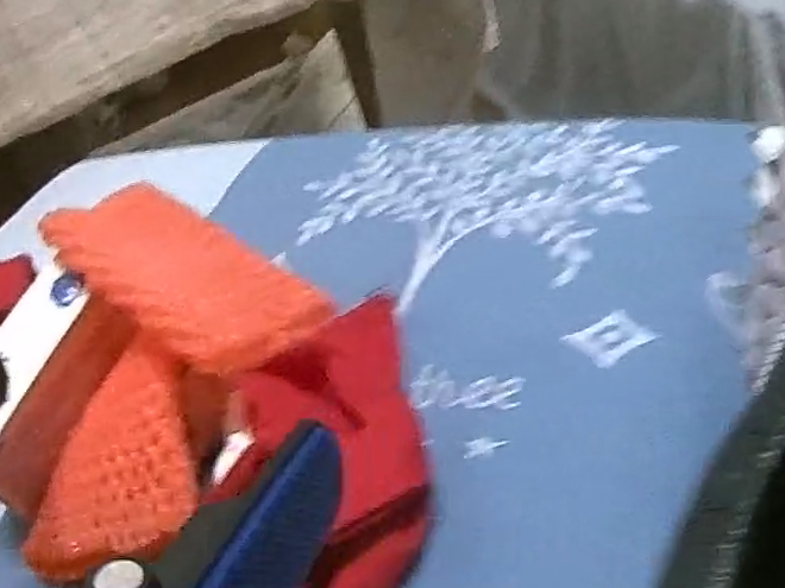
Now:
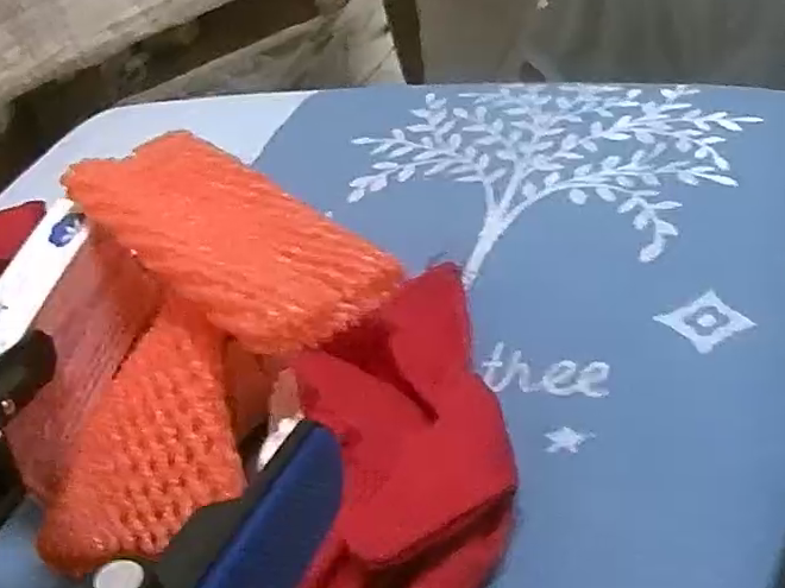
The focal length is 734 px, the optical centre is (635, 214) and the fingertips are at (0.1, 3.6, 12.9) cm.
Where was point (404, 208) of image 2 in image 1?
[346, 247]
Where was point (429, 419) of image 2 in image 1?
[357, 430]
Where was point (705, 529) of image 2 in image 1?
[602, 522]
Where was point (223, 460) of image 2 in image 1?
[177, 468]
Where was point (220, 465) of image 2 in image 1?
[175, 473]
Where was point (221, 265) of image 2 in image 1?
[176, 300]
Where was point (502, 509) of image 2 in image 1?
[419, 505]
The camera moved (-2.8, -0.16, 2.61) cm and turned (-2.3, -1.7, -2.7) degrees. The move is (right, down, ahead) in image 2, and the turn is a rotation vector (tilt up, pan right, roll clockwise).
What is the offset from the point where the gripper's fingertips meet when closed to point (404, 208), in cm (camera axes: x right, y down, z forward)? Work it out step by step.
In image 1: (346, 247)
Lens distortion: too large to triangulate
Depth ≈ 33.2 cm
Right of the camera ≈ -10.8 cm
Down from the camera ≈ -0.3 cm
Offset = (right, down, depth) - fingertips = (-10.8, -0.3, 33.2) - (0.1, 3.6, 12.9) = (-10.9, -3.9, 20.3) cm
Is that point where the fingertips would close? no
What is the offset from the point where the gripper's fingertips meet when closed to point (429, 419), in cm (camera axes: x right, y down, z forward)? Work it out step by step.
In image 1: (357, 430)
Lens distortion: too large to triangulate
Depth ≈ 19.7 cm
Right of the camera ≈ -5.9 cm
Down from the camera ≈ 5.9 cm
Offset = (right, down, depth) - fingertips = (-5.9, 5.9, 19.7) - (0.1, 3.6, 12.9) = (-6.0, 2.3, 6.8) cm
Is that point where the fingertips would close? no
